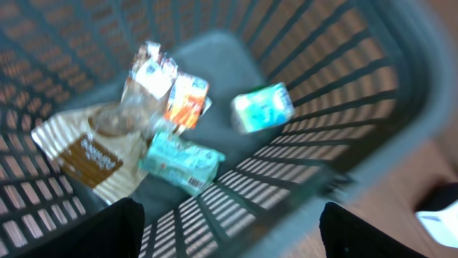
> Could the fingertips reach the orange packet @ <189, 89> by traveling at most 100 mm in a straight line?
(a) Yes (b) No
(b)
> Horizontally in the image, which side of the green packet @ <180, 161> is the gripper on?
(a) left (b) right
(b)
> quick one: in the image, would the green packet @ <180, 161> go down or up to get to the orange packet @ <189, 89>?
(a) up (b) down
(a)
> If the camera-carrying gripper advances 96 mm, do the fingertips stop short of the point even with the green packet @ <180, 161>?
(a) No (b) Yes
(b)
